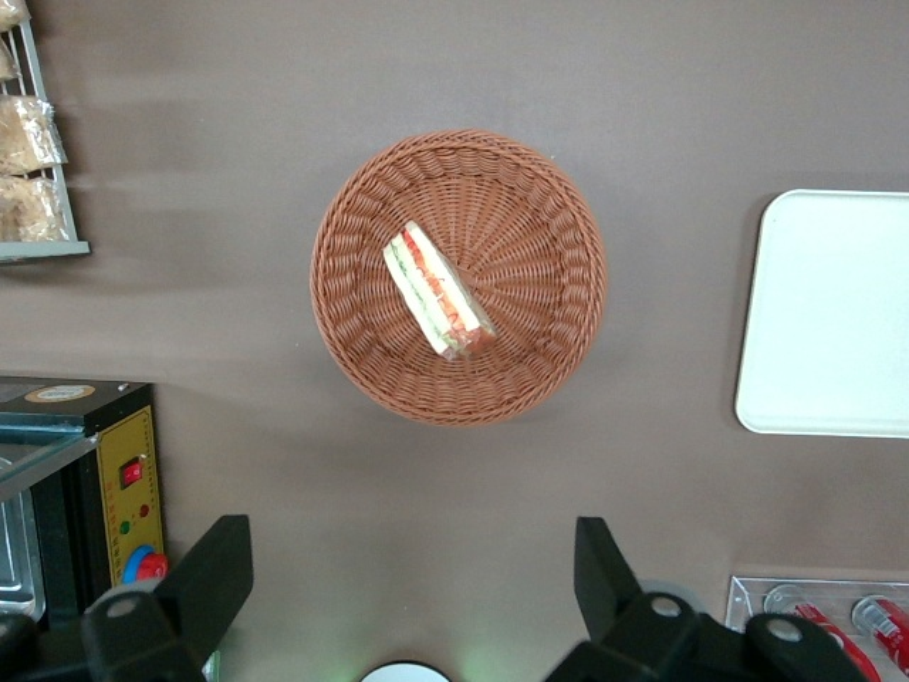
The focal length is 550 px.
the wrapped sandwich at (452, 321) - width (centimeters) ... 5.3
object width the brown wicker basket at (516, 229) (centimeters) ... 28.8
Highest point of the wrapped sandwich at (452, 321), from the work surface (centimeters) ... 13.0
